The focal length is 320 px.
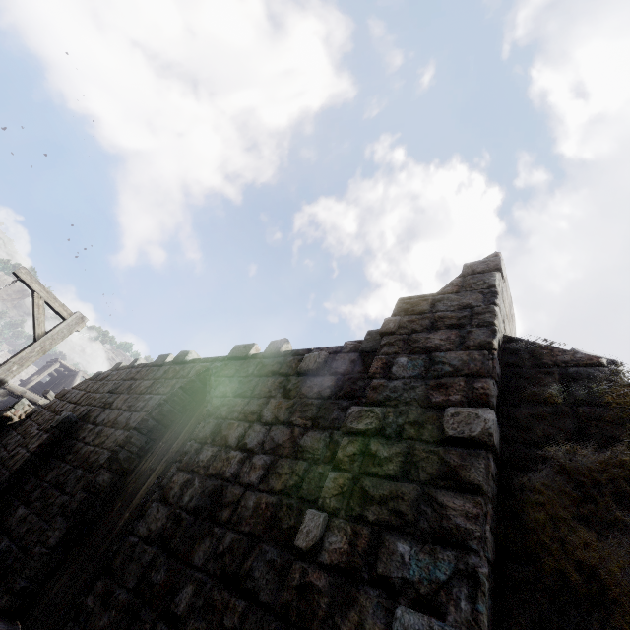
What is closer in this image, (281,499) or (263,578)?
(263,578)

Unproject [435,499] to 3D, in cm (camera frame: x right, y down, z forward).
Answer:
(87, 134, 228)

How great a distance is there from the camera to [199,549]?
10.8 ft

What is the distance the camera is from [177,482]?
426 cm

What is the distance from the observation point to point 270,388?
4.89 meters

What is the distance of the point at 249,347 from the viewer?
237 inches

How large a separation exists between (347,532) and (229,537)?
1527 millimetres

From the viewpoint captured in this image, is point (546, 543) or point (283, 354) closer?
point (546, 543)

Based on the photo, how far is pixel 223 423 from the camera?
4770 mm

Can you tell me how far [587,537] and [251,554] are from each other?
104 inches

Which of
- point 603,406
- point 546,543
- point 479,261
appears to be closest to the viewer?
point 546,543

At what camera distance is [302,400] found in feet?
14.2

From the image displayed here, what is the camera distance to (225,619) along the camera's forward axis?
262 centimetres

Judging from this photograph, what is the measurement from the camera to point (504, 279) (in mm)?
4148

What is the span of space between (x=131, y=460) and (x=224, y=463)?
2.76m

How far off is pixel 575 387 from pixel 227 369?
507 centimetres

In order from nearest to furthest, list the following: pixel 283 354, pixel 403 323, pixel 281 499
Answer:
pixel 281 499
pixel 403 323
pixel 283 354

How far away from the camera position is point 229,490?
3.72 metres

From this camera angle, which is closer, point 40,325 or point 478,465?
point 478,465

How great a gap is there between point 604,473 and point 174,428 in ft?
19.9

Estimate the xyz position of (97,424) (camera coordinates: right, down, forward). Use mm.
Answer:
(-4802, 2428, 6969)

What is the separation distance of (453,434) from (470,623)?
3.70 feet

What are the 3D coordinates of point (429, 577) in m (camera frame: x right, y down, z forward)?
(0.71, 1.63, 1.95)
